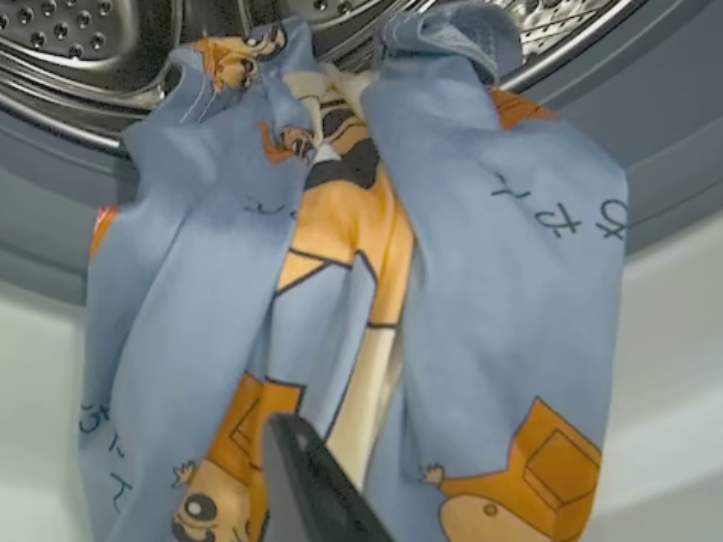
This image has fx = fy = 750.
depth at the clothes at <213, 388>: 17.4 cm
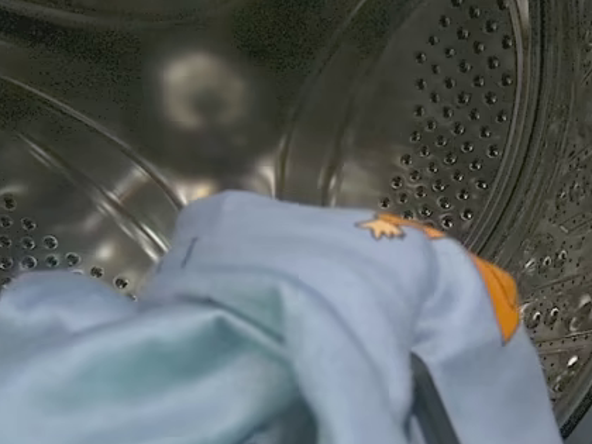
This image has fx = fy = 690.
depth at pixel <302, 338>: 8.1 cm
